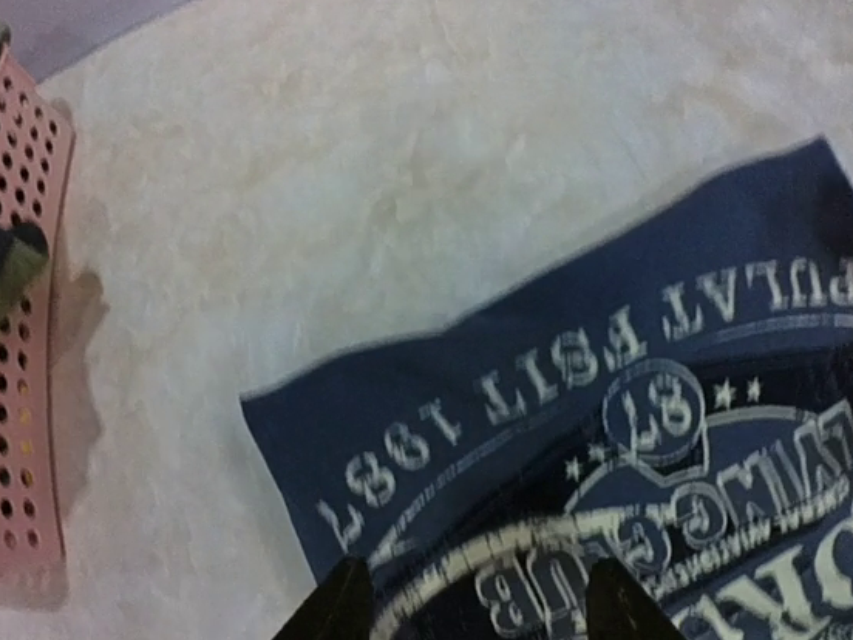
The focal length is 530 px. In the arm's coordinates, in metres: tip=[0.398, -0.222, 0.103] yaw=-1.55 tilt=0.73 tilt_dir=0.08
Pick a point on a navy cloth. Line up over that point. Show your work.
Navy cloth: at (713, 402)
Spot straight below the gripper: (490, 539)
Gap right in the image: about 0.078 m
Gap up in the image: about 0.043 m
Image right, in the arm's axes = (cos(yaw), sin(yaw)) = (cos(-1.55), sin(-1.55)) = (0.021, -1.000)
Image up, in the arm's axes = (-sin(yaw), cos(yaw)) = (1.000, 0.021)
Move = gap right * image right + gap up * image up = 0.078 * (0.021, -1.000) + 0.043 * (1.000, 0.021) = (0.045, -0.077) m
Target = tip + move = (0.398, -0.222) + (0.045, -0.077) = (0.443, -0.299) m
Length of the move = sqrt(0.045^2 + (-0.077)^2) = 0.089 m
Already lined up (within 0.02 m)? 0.089 >= 0.02, so no
